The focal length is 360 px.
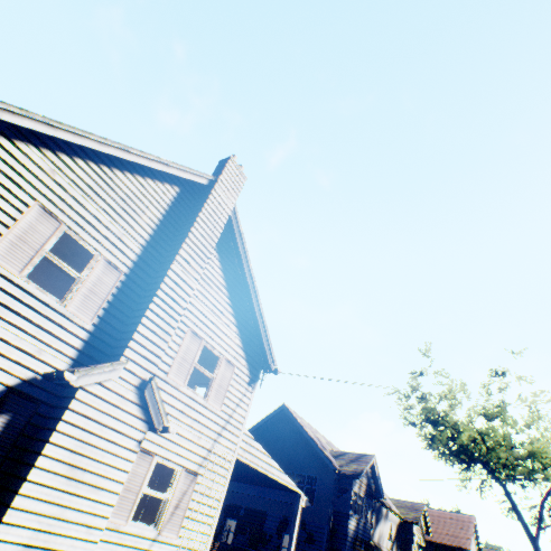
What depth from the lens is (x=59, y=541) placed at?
6.36 meters

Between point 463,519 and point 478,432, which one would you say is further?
point 463,519

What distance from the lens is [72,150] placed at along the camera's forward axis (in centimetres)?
878

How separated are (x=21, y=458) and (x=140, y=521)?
3.62 metres

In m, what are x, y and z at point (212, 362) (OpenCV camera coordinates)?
(-2.54, 3.51, 14.07)

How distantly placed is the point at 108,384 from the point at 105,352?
3.26ft

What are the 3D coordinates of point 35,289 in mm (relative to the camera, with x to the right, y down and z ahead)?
(-5034, 321, 7477)

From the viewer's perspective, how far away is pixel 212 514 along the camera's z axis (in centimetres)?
1014

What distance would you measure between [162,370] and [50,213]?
4702 millimetres

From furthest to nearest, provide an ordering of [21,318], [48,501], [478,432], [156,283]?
[478,432], [156,283], [21,318], [48,501]

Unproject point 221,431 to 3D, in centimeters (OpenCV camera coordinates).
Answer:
(-174, 500, 1106)

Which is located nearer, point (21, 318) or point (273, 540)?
point (21, 318)

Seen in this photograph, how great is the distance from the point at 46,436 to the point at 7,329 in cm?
221

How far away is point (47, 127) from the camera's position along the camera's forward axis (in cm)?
799

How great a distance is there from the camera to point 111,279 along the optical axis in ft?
29.3

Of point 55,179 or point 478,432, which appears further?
point 478,432

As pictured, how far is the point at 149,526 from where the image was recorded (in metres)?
8.51

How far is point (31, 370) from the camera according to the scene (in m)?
7.11

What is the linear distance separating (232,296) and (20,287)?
6575 mm

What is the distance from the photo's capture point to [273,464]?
510 inches

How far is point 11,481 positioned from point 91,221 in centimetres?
569

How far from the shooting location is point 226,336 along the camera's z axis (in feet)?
39.6

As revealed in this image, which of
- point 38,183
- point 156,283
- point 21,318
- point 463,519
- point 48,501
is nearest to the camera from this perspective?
point 48,501
